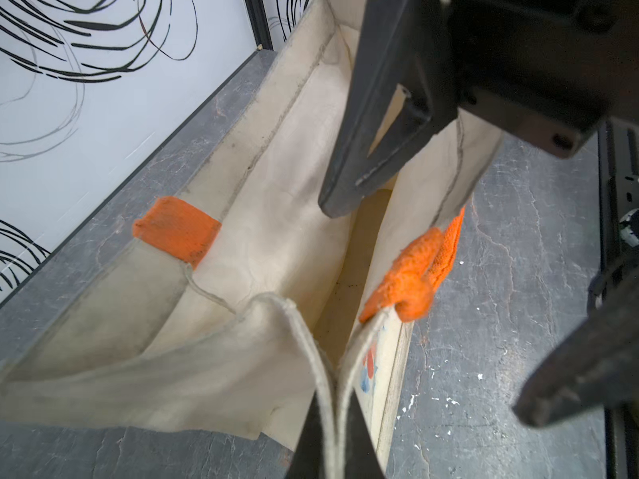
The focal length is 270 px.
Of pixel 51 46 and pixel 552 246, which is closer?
pixel 552 246

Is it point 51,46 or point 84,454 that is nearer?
point 84,454

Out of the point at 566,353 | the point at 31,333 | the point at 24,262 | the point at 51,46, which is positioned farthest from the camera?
the point at 24,262

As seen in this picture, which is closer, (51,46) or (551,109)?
(551,109)

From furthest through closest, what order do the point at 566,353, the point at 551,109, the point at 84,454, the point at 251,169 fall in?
the point at 84,454 > the point at 251,169 > the point at 551,109 > the point at 566,353

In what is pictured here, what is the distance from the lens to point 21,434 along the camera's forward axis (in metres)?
0.306

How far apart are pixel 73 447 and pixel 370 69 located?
42.6 centimetres

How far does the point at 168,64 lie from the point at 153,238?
54.3 cm

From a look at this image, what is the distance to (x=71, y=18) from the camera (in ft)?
1.322

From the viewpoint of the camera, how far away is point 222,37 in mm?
610

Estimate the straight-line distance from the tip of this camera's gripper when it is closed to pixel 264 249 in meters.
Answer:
0.109

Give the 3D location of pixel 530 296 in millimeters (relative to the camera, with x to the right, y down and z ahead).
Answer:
(257, 65, 308)

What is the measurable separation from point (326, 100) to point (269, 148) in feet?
0.219

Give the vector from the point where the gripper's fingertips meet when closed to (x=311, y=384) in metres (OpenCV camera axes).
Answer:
(-0.010, 0.022, 0.050)

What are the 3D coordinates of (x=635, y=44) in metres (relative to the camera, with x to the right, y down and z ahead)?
(0.071, -0.041, 0.056)

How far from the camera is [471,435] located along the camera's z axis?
9.90 inches

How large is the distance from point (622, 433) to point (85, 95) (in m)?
0.781

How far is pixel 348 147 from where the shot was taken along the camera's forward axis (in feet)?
0.320

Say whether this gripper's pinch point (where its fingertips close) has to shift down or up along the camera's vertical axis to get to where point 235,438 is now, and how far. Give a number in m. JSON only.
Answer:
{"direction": "down", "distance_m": 0.138}

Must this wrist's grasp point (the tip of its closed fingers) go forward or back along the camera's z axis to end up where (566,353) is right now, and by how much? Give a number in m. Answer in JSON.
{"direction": "back", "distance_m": 0.030}

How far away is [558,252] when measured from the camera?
1.085 ft

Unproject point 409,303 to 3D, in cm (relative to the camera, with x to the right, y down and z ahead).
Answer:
(2.8, 1.9, 8.1)

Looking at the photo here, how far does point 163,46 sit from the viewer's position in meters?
0.516

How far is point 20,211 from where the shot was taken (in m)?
0.413

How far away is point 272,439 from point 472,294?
271mm

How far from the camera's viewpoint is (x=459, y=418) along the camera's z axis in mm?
259

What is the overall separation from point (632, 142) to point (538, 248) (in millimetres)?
274
